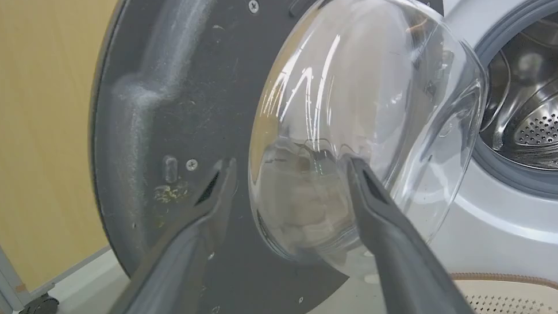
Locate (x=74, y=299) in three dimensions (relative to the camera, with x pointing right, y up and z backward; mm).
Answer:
(-502, -350, -705)

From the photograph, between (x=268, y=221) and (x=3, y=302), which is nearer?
(x=268, y=221)

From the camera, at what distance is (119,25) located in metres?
0.15

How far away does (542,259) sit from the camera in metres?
0.47

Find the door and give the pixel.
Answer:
[172, 94]

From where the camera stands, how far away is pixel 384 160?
229mm

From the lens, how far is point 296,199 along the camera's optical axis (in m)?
0.22

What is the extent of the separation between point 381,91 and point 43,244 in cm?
76.7

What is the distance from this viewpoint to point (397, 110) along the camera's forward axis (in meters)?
0.23

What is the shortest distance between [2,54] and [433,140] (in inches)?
27.10

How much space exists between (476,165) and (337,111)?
0.43m

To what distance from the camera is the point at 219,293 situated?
0.23 m

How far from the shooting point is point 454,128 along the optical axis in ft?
0.88

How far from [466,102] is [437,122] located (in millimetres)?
48

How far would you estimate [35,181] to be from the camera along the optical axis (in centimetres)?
58.8

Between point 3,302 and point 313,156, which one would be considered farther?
point 3,302

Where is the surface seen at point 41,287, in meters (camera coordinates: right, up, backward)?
(-0.534, -0.294, -0.642)

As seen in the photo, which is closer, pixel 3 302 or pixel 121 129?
pixel 121 129
